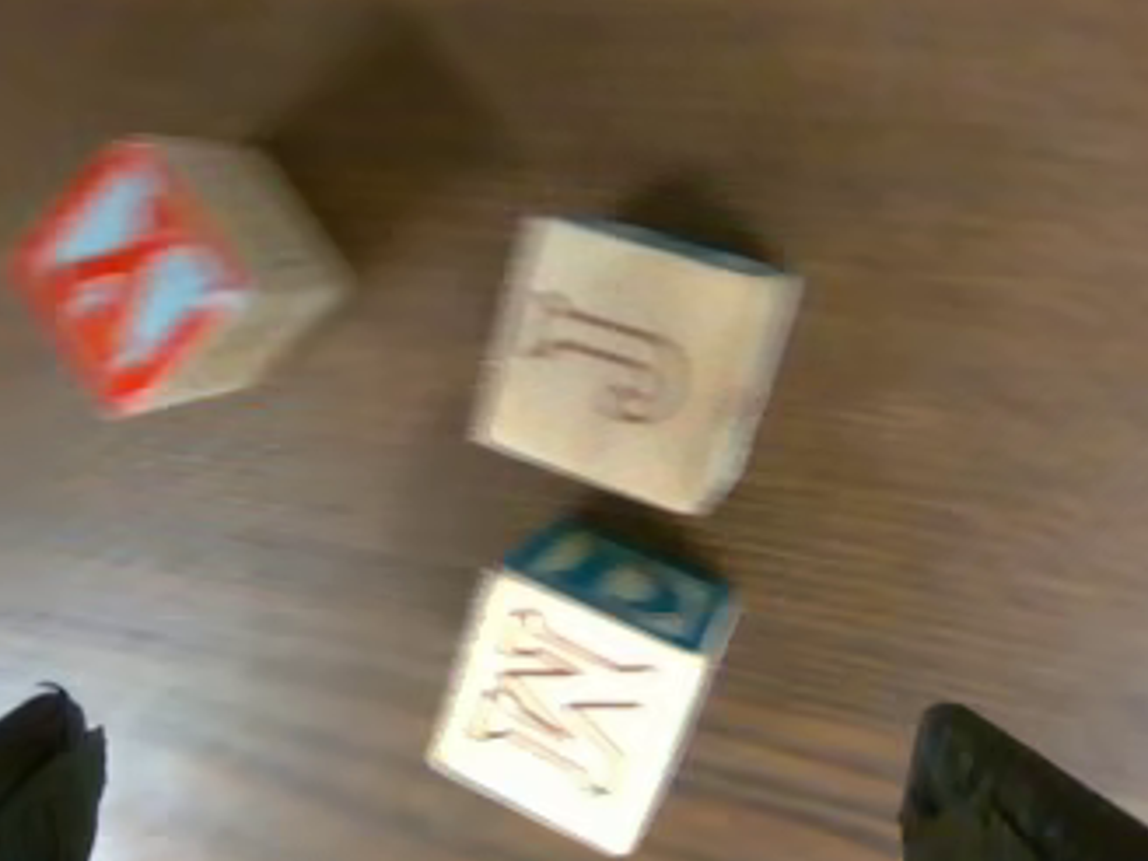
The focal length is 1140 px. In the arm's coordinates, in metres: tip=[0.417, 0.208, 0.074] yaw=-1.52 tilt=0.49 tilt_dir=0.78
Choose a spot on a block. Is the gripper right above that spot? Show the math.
Block: at (600, 624)
Where the gripper would land: (671, 544)
Error right in the picture ≈ -0.005 m
Error up in the picture ≈ -0.006 m
Picture right, in the arm's axes = (cos(yaw), sin(yaw)) = (cos(-1.52), sin(-1.52)) = (0.051, -0.999)
Picture up, in the arm's axes = (-sin(yaw), cos(yaw)) = (0.999, 0.051)
Move = error right * picture right + error up * picture up = -0.005 * (0.051, -0.999) + (-0.006) * (0.999, 0.051) = (-0.006, 0.005) m
New position = tip + move = (0.417, 0.208) + (-0.006, 0.005) = (0.411, 0.213) m
Distance to move = sqrt((-0.006)^2 + 0.005^2) = 0.008 m
Lined up (within 0.02 m)? 0.008 < 0.02, so yes
